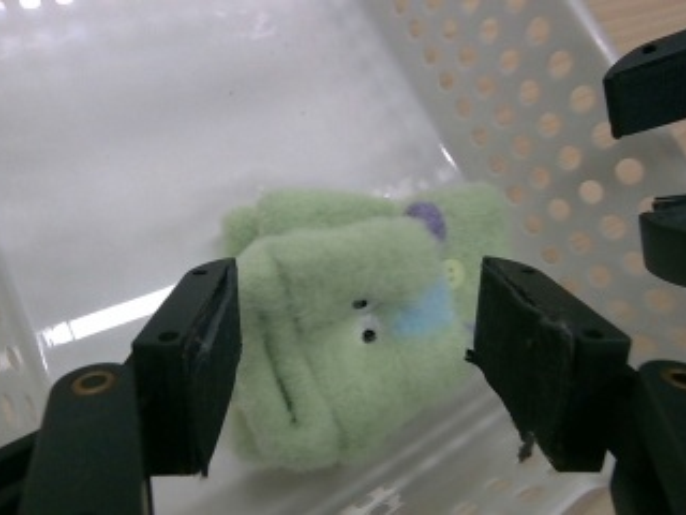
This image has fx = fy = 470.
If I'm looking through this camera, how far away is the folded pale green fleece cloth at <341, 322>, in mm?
Roughly 131 mm.
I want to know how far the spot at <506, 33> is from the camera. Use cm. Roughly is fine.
Around 18 cm.
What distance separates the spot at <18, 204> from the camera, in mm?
I'd say 160 mm.
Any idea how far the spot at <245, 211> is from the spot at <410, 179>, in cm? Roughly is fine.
Close to 9 cm.
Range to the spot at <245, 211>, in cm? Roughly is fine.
17 cm, roughly.
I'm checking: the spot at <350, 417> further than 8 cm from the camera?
Yes.
